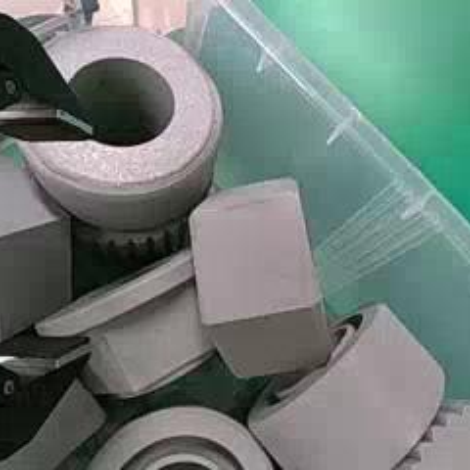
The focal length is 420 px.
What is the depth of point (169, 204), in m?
0.212
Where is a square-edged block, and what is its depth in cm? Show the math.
Position in the image: (261, 308)
Opposite edges: (198, 294), (313, 269)
Size in pixels = √((313 - 198)² + (294 - 269)²) = 118 px
True size ≈ 4.9 cm
Distance = focal length × true size / size in pixels = 420 × 4.9 / 118 = 17.4 cm
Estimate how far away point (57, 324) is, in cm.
17.9
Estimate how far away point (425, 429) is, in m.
0.189
